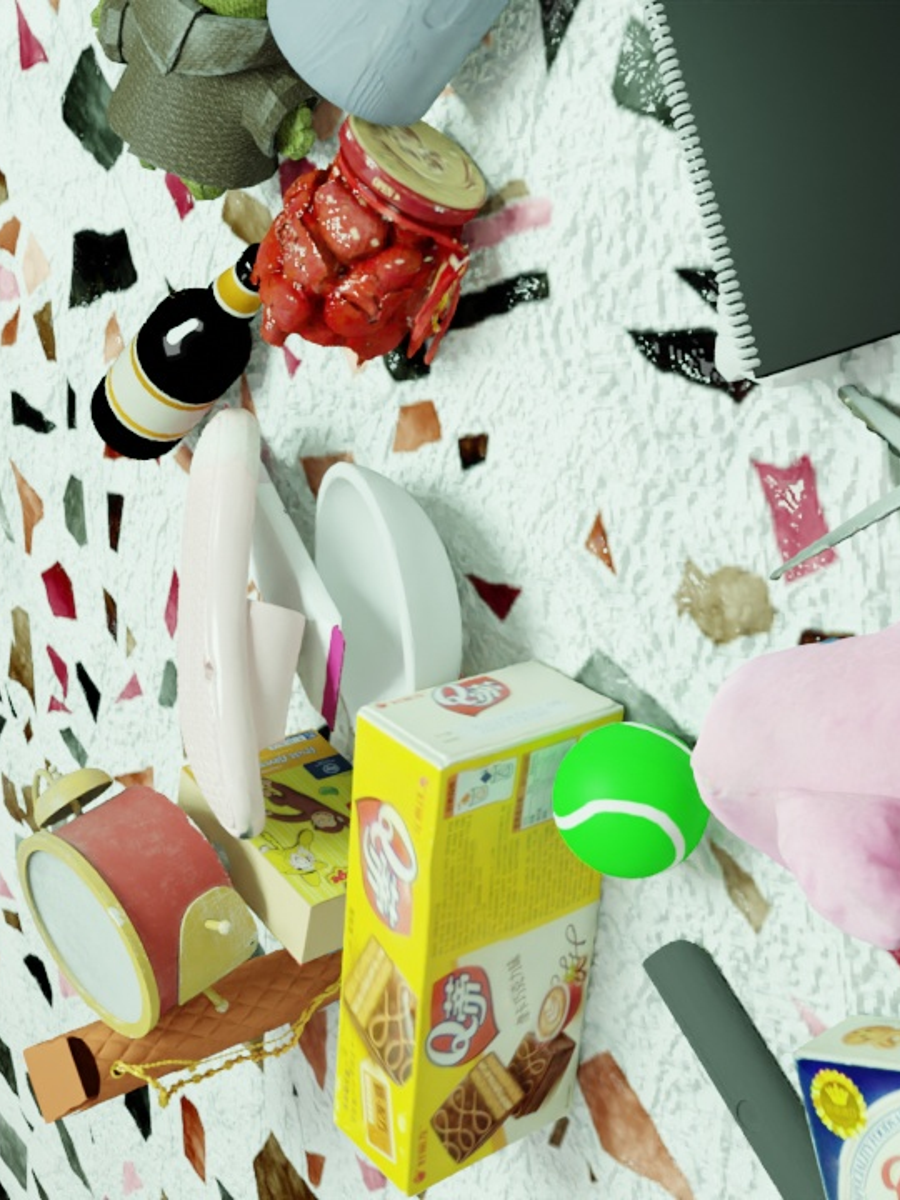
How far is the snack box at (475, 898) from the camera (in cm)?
70.8
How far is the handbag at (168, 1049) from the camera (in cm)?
88.1
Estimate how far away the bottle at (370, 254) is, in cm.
69.3
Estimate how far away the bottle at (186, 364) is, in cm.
84.9
